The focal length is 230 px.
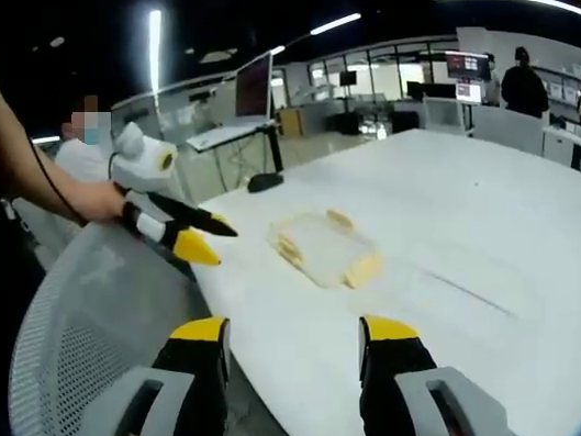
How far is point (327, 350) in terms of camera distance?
0.202 metres

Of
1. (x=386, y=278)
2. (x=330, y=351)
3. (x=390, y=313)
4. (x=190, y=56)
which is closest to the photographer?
(x=330, y=351)

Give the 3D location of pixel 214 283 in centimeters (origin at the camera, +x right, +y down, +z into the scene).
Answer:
(-10.9, 9.6, 31.6)

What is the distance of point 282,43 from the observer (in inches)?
168.41

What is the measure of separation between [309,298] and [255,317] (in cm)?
6.9

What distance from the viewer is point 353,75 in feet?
13.470

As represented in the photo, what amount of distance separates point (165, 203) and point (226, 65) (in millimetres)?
5852

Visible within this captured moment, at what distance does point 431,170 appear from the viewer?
0.543 metres

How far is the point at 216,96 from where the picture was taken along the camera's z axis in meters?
4.812

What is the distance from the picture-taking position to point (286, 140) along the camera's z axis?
5.013 metres

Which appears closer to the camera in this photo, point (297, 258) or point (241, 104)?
point (297, 258)

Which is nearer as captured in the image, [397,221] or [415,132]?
[397,221]

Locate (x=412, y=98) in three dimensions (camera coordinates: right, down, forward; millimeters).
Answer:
(2540, -2465, 3897)

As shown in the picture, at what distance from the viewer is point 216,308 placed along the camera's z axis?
0.903 ft

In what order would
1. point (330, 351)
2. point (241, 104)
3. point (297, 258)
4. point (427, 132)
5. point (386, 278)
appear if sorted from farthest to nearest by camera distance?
1. point (427, 132)
2. point (241, 104)
3. point (297, 258)
4. point (386, 278)
5. point (330, 351)

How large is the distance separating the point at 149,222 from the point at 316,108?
17.232 ft

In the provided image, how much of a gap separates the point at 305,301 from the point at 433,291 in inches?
6.14

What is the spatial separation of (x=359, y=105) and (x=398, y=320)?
17.684ft

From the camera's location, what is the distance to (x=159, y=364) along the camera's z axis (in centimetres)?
6.3

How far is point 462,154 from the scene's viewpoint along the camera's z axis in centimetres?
63.1

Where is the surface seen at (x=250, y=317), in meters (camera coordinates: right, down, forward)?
(-0.046, 0.118, 0.255)

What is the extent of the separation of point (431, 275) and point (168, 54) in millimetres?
5183

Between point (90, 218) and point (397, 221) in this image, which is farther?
point (397, 221)
